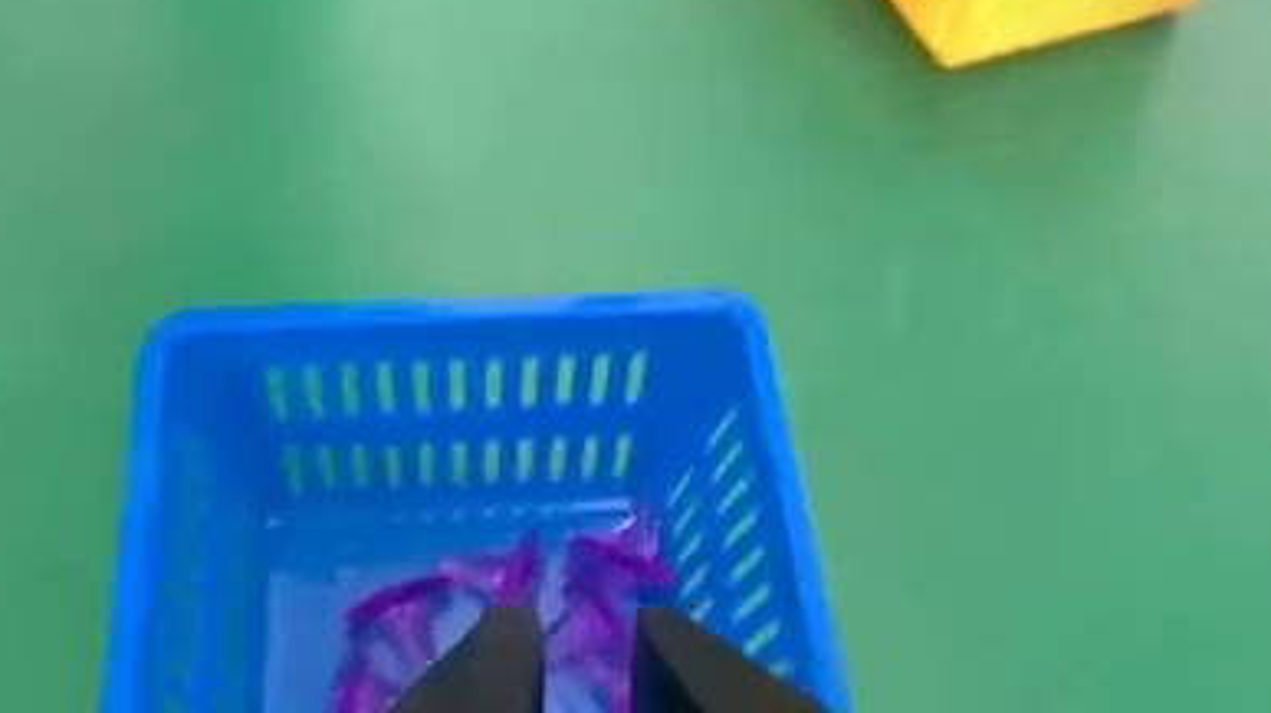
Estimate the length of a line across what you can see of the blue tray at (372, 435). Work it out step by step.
True size ≈ 11.3 cm
Edge pixels: (115, 603), (788, 453)
Size in the image = sqrt((788 - 115)^2 + (603 - 453)^2) = 690 px
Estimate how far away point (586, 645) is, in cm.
22.0
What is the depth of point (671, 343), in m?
0.201
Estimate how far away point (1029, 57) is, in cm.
31.5
